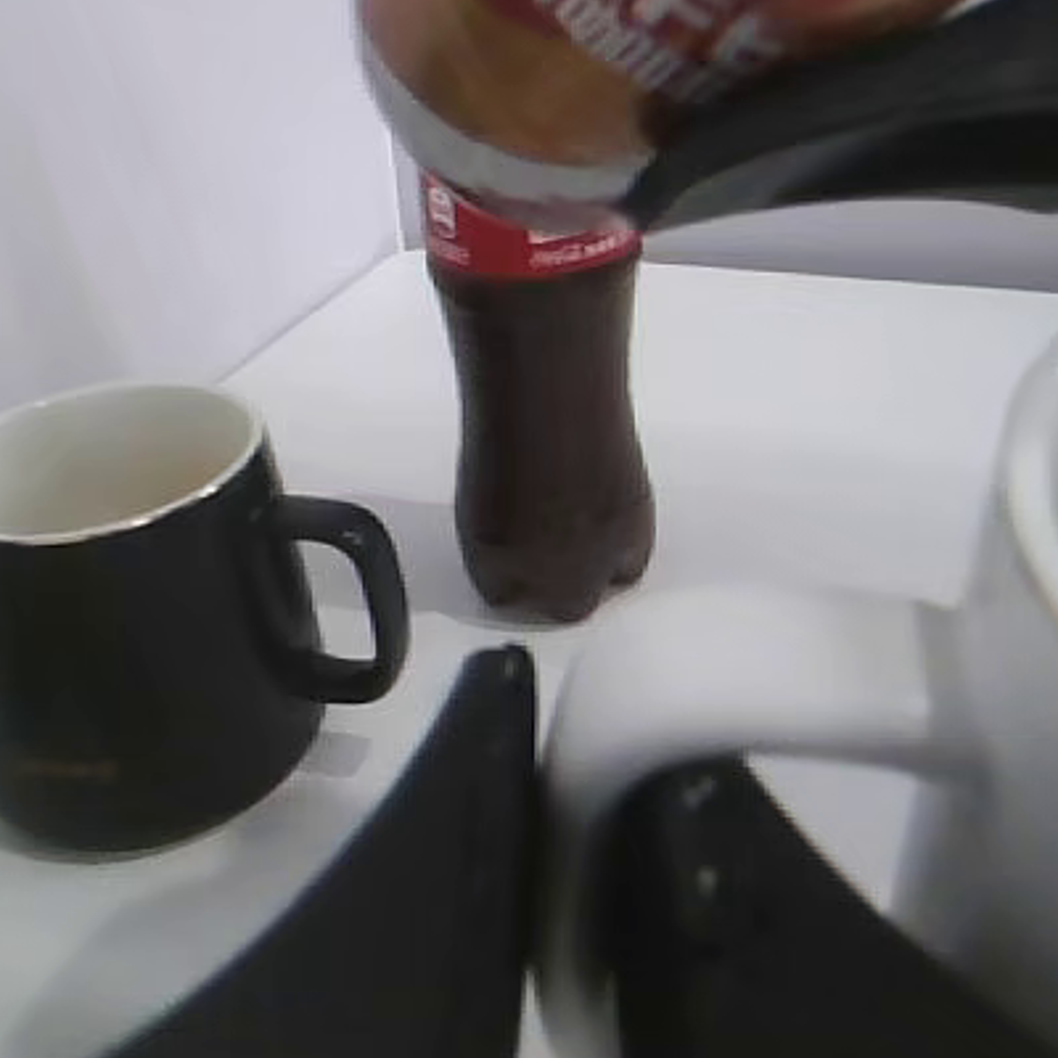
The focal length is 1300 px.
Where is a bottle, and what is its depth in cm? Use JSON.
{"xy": [551, 493], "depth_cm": 37.5}
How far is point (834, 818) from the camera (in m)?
0.310
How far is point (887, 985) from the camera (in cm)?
6.9
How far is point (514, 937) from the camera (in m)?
0.083
